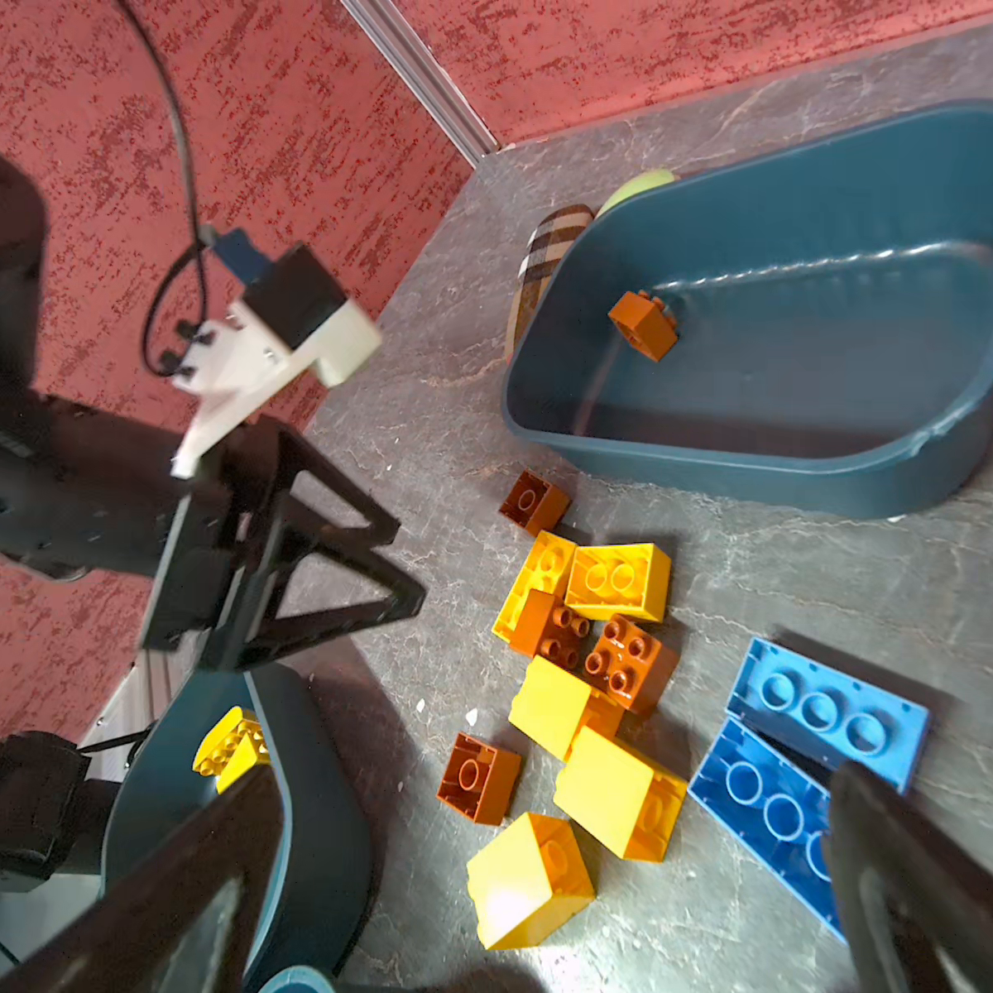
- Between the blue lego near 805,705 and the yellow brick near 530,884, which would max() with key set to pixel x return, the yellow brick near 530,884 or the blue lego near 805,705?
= the blue lego
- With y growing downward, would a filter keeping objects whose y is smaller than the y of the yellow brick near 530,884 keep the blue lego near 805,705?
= yes
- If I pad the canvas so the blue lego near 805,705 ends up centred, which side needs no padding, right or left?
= left
